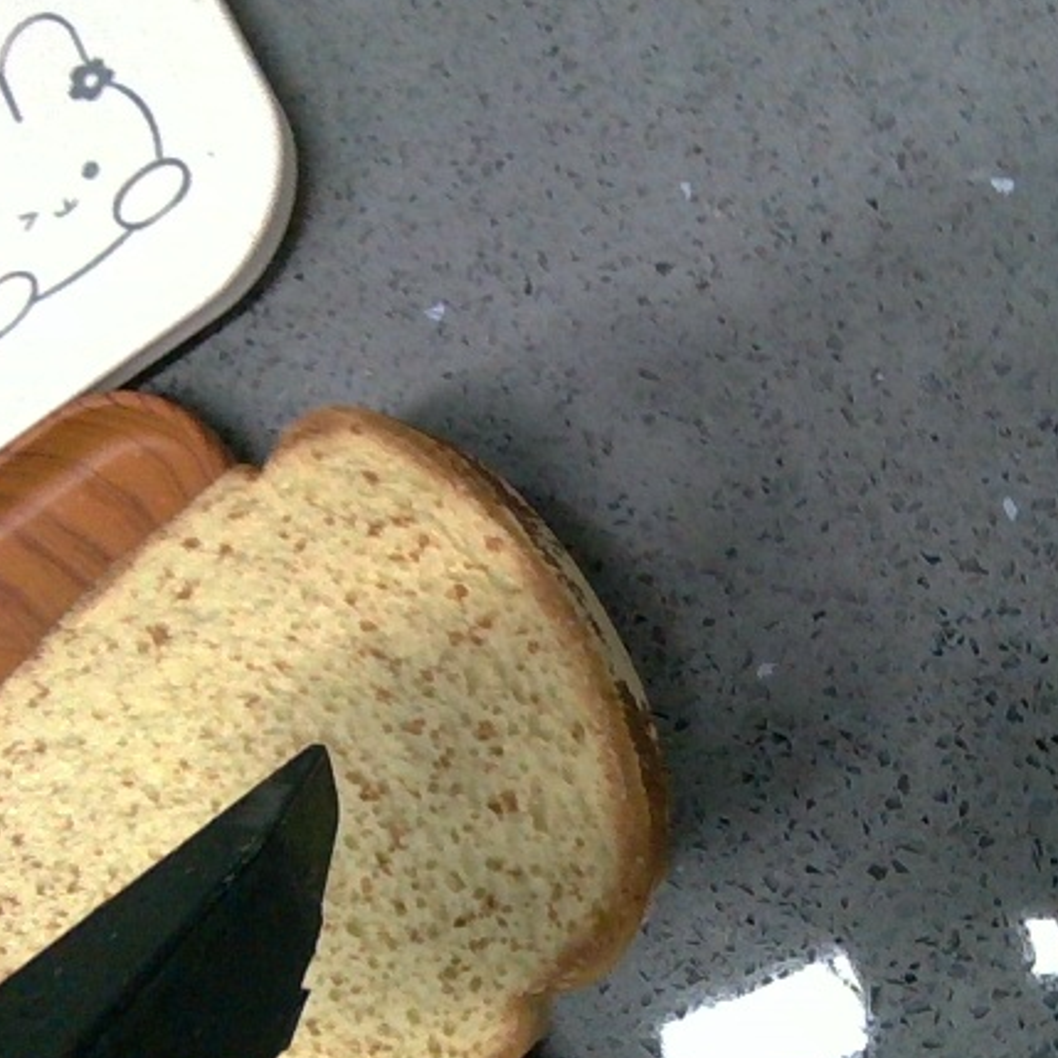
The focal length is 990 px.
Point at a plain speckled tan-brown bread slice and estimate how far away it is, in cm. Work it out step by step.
Location: (366, 598)
Endpoints: (115, 575), (531, 1040)
Apparent span = sqrt((531 - 115)^2 + (1040 - 575)^2) = 624 px
Physical span: about 10.8 cm
Distance = focal length * physical span / apparent span = 990 * 10.8 / 624 = 17.1 cm
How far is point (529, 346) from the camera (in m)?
0.196
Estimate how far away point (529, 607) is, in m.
0.148
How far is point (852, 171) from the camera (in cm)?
18.4
